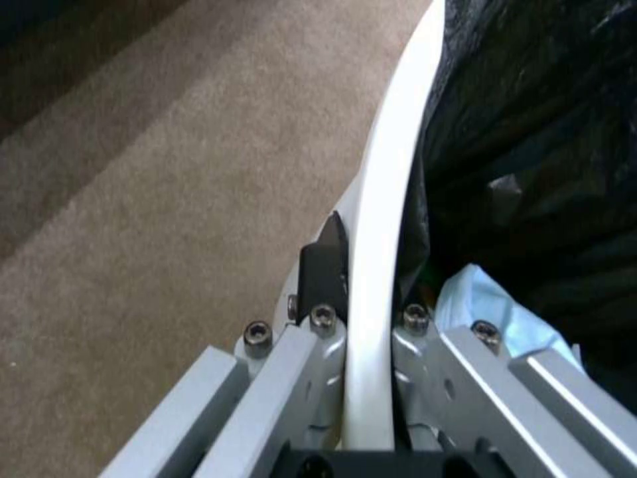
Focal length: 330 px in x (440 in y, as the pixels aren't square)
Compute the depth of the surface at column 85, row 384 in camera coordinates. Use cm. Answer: approx. 35.6 cm
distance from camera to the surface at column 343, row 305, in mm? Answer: approx. 87 mm
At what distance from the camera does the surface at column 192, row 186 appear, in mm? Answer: approx. 478 mm
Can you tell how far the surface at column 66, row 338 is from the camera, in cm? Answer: approx. 36.9 cm
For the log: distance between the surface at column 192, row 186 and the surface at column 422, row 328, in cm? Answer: approx. 45.2 cm
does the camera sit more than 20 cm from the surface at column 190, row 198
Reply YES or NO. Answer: YES
